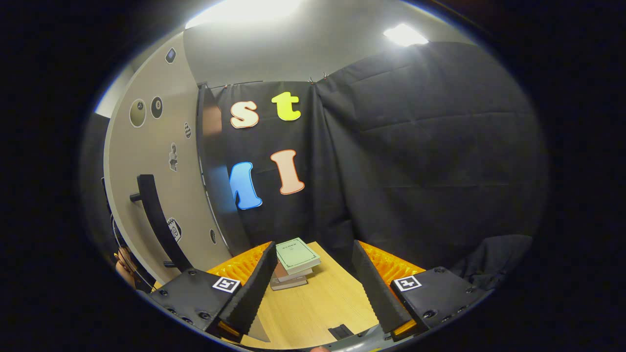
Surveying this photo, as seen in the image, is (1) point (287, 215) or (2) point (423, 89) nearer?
(2) point (423, 89)

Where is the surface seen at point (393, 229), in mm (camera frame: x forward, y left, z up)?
(689, -413, -288)

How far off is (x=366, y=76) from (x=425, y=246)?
108.0 centimetres

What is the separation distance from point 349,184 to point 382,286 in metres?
0.81

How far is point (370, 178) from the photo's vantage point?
2.545 feet

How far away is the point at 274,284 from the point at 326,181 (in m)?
0.70

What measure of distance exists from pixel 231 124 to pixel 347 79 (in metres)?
0.78

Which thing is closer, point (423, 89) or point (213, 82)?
point (423, 89)

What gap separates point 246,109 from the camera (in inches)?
32.55

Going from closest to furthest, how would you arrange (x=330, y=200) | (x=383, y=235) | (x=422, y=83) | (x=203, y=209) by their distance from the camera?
(x=203, y=209) → (x=422, y=83) → (x=383, y=235) → (x=330, y=200)

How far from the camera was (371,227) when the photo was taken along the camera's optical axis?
0.79 meters

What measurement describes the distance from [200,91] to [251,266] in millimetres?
538

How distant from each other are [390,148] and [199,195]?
0.77 m

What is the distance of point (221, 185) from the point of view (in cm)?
47.5

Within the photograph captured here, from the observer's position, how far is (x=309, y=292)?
450mm

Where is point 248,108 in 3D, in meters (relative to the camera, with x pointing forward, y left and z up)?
(0.832, 0.414, 0.509)

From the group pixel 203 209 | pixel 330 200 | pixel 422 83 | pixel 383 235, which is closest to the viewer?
pixel 203 209

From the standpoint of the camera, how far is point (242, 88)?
2.679 feet

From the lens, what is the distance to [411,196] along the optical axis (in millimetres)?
617

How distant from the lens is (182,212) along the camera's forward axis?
21.0 cm

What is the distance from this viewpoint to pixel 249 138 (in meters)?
0.83

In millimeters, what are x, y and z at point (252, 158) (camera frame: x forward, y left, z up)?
(835, 348, 136)
